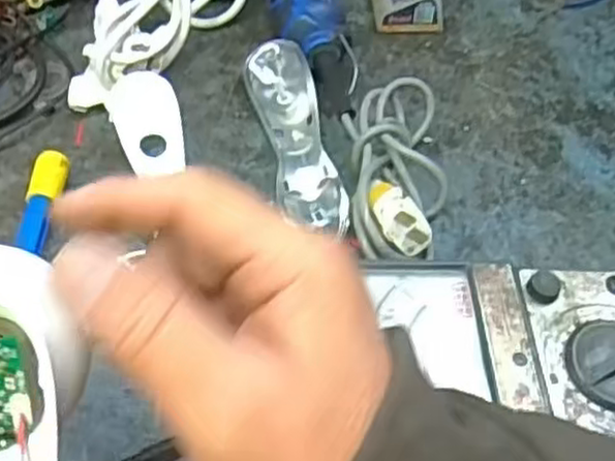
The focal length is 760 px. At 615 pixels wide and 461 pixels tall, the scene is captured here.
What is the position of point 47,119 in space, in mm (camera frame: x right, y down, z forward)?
(-174, -74, 503)

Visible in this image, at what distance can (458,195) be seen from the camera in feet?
1.561

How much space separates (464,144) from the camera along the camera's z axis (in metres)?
0.503

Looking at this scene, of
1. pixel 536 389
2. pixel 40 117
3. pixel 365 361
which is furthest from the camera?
pixel 40 117

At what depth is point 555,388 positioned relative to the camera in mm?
356

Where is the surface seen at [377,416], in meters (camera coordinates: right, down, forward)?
(0.020, 0.052, 0.214)

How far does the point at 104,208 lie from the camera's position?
0.752 ft

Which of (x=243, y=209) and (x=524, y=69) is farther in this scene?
(x=524, y=69)

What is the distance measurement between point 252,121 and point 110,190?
28.6 centimetres

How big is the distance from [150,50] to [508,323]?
0.287m

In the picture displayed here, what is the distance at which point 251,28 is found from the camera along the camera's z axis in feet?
1.853

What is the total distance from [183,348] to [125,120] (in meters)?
0.311

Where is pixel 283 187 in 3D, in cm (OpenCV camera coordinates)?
(-1.4, -2.6, 45.5)

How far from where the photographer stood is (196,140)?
1.637ft

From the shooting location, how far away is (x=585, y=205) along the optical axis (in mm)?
475

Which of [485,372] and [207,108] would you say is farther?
[207,108]

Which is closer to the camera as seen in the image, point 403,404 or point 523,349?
point 403,404

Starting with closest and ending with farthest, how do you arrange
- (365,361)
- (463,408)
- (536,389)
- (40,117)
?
(365,361) < (463,408) < (536,389) < (40,117)

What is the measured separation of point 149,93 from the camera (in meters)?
0.476

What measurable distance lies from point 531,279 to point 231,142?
0.215 m

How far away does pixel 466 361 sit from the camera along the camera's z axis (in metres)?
0.354

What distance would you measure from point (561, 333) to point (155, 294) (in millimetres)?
240

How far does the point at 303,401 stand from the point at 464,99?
0.369m
